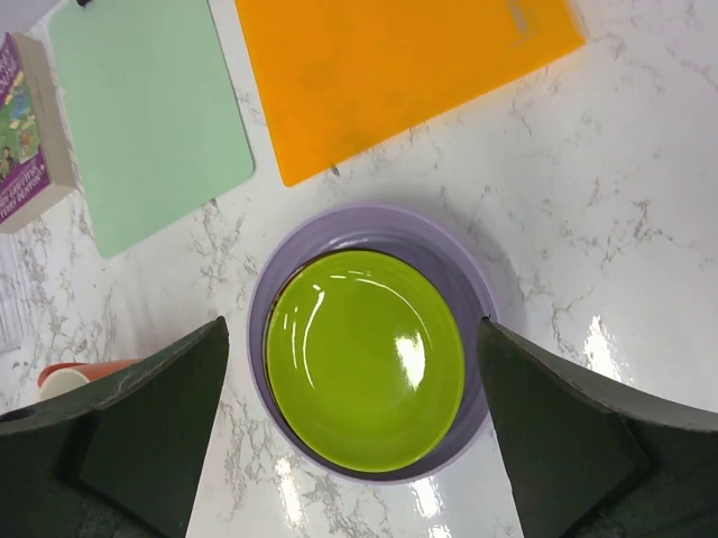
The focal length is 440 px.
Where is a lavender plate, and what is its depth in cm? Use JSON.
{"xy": [393, 230], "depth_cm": 31.4}
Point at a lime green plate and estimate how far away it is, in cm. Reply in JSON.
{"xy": [365, 352], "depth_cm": 32.3}
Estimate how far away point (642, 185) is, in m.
0.266
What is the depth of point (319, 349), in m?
0.336
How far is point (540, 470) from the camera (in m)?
0.098
